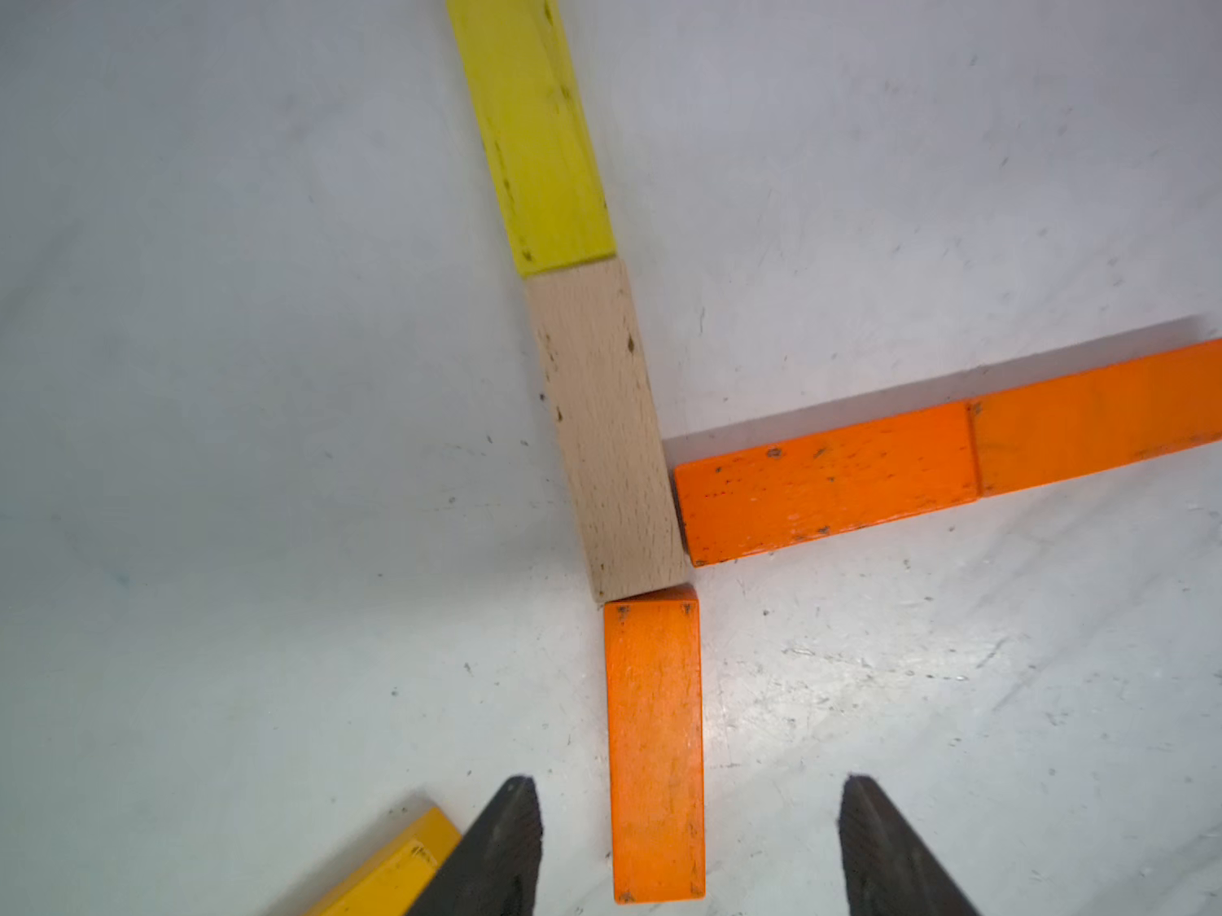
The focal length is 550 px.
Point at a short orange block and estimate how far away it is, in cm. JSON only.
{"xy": [799, 490], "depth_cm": 15.8}
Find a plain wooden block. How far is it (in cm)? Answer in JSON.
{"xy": [582, 303], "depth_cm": 14.6}
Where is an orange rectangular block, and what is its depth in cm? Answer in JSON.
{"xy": [647, 625], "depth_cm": 15.9}
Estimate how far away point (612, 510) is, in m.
0.154
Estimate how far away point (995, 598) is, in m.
0.177
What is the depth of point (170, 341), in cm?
15.4
